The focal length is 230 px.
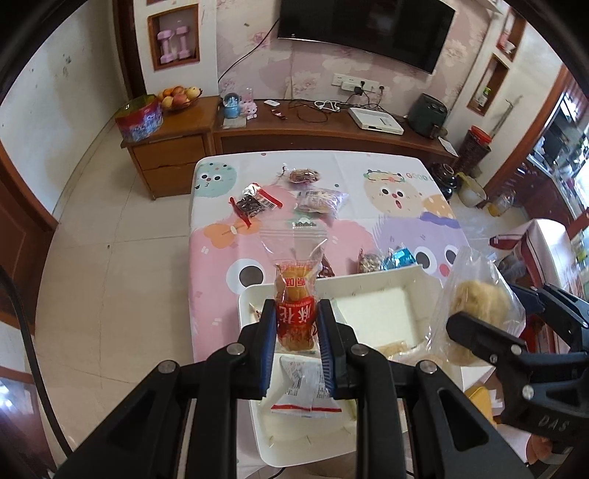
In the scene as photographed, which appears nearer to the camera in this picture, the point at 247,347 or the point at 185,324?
the point at 247,347

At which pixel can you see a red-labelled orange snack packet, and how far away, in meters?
(296, 313), 0.107 meters

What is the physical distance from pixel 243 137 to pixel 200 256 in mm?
956

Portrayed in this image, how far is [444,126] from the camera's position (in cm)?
137.8

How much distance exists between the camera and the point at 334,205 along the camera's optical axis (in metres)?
0.43

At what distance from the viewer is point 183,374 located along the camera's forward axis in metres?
0.07

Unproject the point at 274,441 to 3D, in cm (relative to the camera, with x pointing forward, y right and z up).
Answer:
(24.5, -2.8, -28.3)

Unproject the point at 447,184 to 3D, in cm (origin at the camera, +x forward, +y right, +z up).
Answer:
(123.5, 104.7, 44.3)

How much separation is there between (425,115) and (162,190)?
5.958ft

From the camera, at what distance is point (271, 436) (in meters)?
0.25

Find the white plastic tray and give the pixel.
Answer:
(412,280)

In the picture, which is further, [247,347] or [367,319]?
[367,319]

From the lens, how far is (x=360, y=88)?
1.19m

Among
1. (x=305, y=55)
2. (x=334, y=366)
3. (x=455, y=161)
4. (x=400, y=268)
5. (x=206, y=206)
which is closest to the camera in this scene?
(x=334, y=366)

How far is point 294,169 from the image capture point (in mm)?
514

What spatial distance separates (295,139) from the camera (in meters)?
1.16

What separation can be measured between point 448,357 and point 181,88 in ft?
4.53

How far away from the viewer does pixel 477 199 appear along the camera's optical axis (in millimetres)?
1460

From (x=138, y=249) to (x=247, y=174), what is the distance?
966 mm
